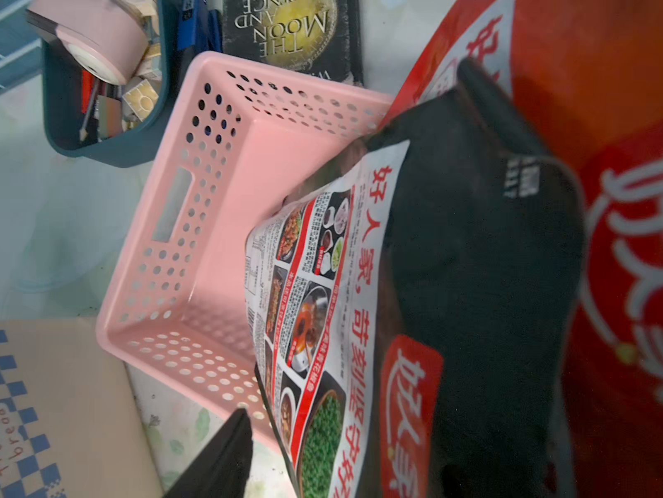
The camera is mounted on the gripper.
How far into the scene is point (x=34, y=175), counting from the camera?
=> Close to 15.9 inches.
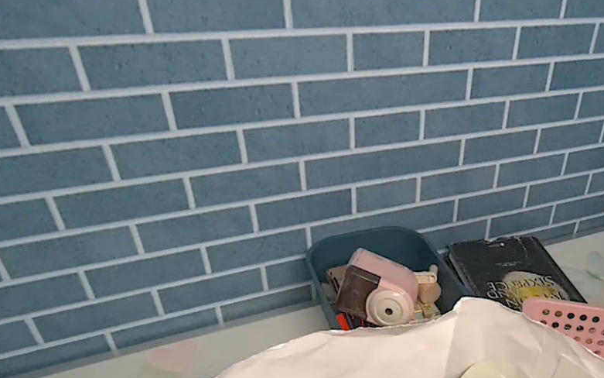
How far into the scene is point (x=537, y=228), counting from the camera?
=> Close to 31.8 inches.
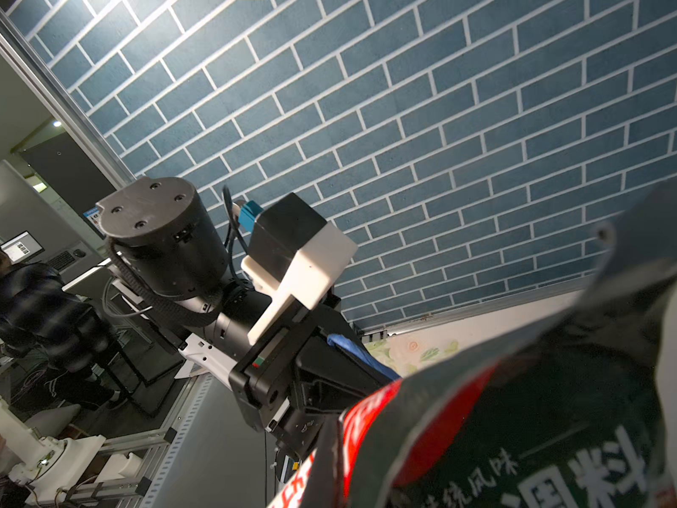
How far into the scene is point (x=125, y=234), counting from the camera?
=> Close to 6.4 inches.
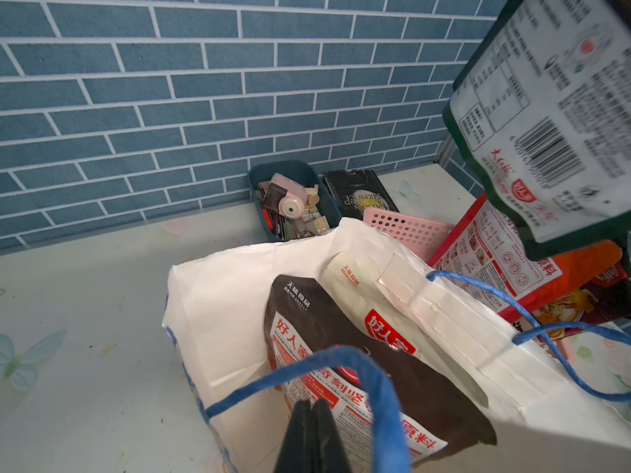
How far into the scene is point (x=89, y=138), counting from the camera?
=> Close to 17.3 inches.
